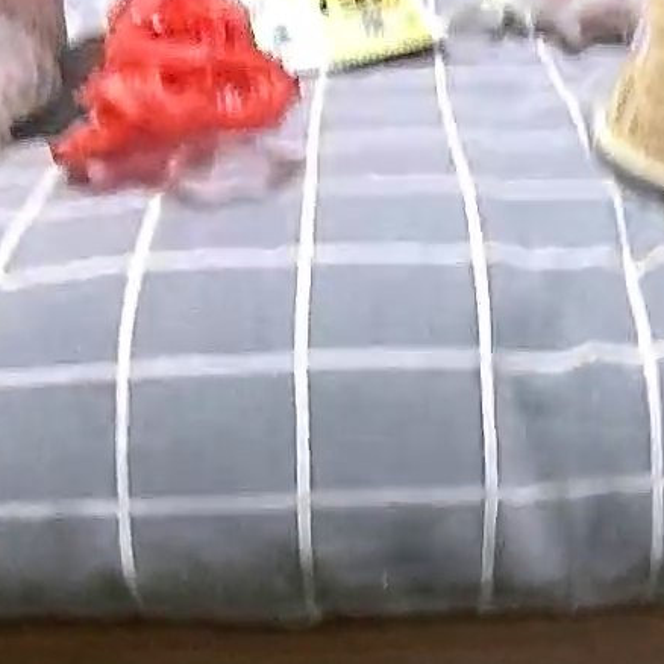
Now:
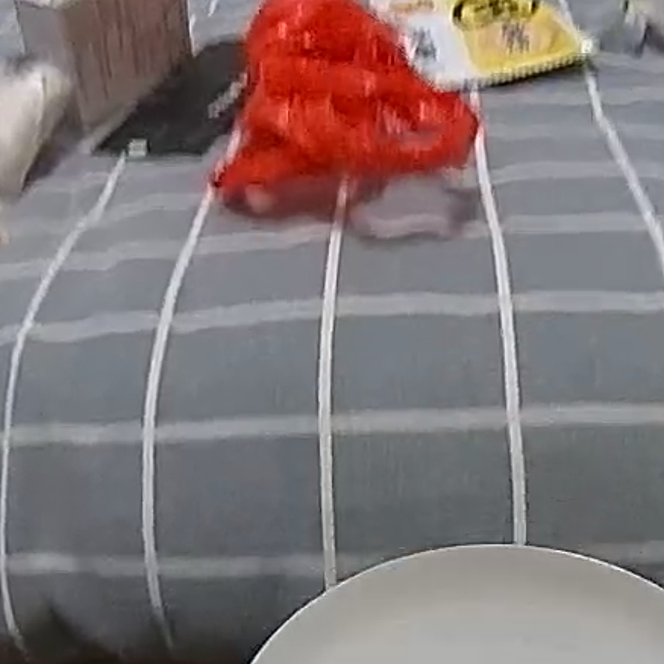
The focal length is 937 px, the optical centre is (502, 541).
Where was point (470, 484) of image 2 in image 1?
[258, 427]
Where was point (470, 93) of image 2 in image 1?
[319, 76]
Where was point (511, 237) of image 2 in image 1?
[323, 197]
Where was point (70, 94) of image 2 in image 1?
out of view
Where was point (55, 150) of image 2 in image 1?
out of view
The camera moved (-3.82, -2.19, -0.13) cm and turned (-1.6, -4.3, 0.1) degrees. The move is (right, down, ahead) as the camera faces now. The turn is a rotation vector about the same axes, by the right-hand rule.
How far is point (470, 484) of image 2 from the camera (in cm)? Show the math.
Match in image 1: (258, 427)
Lens distortion: too large to triangulate
Depth by eye: about 24.3 cm
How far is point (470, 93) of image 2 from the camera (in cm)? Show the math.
Match in image 1: (319, 76)
Lens distortion: too large to triangulate
Depth by eye: about 36.3 cm
